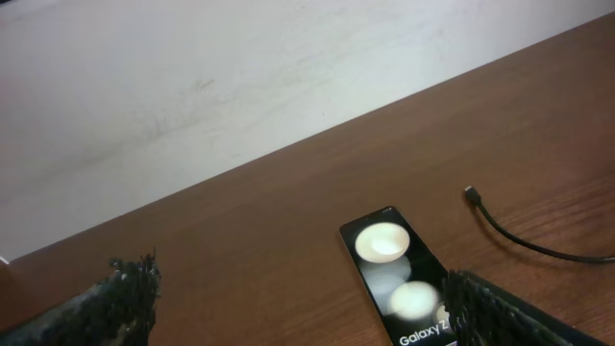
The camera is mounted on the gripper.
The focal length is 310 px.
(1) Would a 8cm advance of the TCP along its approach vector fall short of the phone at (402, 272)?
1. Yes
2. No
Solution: 1. Yes
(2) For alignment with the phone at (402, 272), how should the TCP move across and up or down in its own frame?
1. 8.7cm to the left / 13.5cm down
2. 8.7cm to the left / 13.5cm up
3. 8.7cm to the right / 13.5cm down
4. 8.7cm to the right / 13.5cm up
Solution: 3. 8.7cm to the right / 13.5cm down
